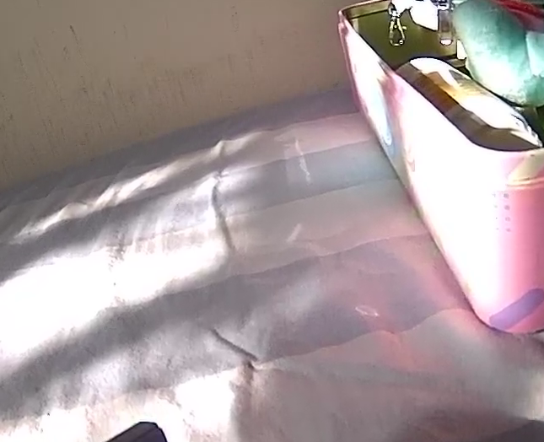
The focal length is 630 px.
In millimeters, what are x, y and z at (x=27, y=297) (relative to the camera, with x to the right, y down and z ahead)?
(-141, 40, 339)

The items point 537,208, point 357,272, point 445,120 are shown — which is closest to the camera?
point 537,208

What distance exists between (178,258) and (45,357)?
0.284ft

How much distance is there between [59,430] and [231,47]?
0.344 metres

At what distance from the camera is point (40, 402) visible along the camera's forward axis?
0.846 ft

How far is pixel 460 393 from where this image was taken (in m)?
0.198

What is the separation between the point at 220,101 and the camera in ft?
1.697

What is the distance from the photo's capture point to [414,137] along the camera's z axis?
26.5 cm

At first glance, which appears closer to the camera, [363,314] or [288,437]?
[288,437]

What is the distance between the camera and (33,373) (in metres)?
0.277

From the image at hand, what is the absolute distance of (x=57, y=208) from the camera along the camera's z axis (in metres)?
0.438

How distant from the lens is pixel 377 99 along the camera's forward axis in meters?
0.336

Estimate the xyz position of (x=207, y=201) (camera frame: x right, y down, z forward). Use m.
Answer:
(-0.039, -0.012, 0.376)

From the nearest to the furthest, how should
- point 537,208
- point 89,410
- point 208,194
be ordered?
point 537,208
point 89,410
point 208,194

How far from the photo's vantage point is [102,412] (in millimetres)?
242

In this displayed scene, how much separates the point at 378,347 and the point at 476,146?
85mm

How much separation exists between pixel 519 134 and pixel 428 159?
4.3 centimetres

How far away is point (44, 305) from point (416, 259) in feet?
0.650

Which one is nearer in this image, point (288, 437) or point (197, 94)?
point (288, 437)

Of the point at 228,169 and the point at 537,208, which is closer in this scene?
the point at 537,208

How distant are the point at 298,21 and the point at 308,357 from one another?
0.330 m

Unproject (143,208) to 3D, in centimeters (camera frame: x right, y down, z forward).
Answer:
(-8.1, -0.9, 39.4)

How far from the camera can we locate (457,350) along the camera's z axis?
216mm
